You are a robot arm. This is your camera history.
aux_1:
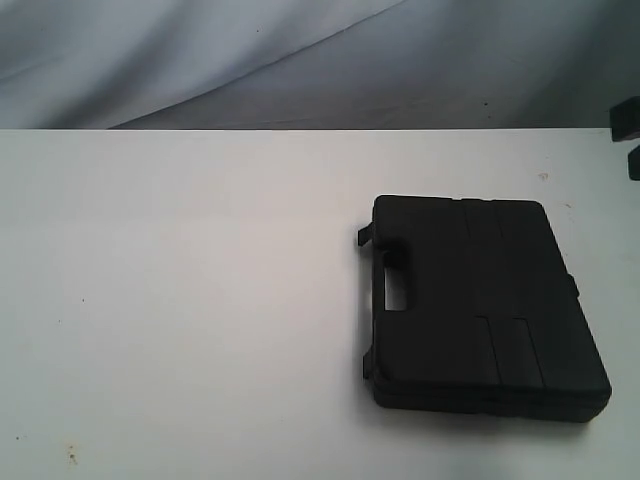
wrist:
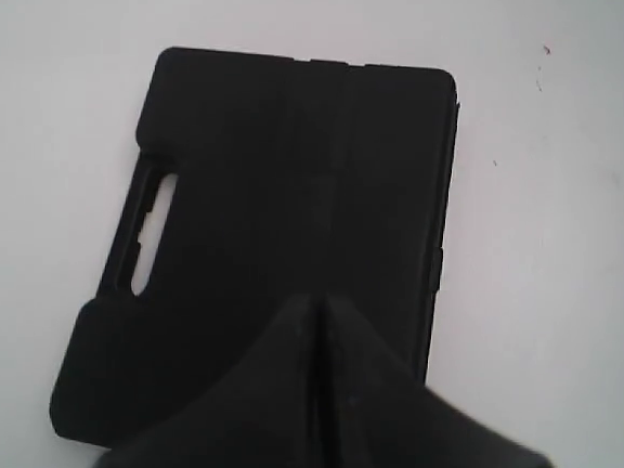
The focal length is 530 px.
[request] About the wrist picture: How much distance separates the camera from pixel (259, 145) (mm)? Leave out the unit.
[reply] 351
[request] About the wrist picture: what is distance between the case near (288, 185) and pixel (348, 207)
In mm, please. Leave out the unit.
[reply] 41
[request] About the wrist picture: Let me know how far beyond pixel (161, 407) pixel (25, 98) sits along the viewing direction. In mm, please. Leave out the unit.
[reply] 137
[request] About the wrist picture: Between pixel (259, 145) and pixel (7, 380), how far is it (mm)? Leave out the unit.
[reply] 251
